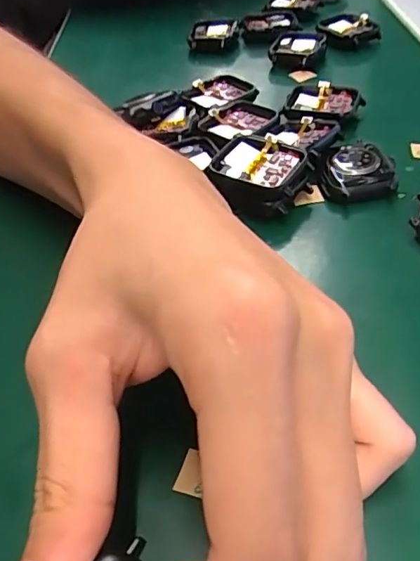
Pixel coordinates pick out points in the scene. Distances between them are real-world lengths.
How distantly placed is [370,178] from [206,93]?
14.2 cm

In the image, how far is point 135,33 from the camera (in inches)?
18.37

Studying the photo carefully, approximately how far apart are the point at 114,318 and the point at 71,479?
40 mm

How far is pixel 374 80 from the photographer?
0.36 meters

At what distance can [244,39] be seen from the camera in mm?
422

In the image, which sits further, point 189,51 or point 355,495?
point 189,51

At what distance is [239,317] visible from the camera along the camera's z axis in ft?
0.32

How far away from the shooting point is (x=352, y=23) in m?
0.40

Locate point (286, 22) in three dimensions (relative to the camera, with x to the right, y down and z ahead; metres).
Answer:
(0.063, -0.207, 0.416)

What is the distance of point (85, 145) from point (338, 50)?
28.4 centimetres

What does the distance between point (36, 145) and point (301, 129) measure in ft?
0.48

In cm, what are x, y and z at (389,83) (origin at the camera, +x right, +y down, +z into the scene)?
(12.7, -13.7, 35.3)

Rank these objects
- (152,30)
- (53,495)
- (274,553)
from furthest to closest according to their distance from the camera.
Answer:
(152,30), (53,495), (274,553)

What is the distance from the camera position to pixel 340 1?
18.44 inches

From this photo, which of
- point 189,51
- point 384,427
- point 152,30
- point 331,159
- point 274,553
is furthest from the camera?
point 152,30

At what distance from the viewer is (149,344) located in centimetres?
12.1

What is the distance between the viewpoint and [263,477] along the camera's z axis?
0.09 metres

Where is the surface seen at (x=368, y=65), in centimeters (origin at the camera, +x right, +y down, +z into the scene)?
(12.2, -16.3, 38.7)

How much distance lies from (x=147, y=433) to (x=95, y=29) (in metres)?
0.46

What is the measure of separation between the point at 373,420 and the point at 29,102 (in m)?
0.19

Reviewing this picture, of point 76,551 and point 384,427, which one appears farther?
point 384,427

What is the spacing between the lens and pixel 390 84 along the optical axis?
13.90 inches
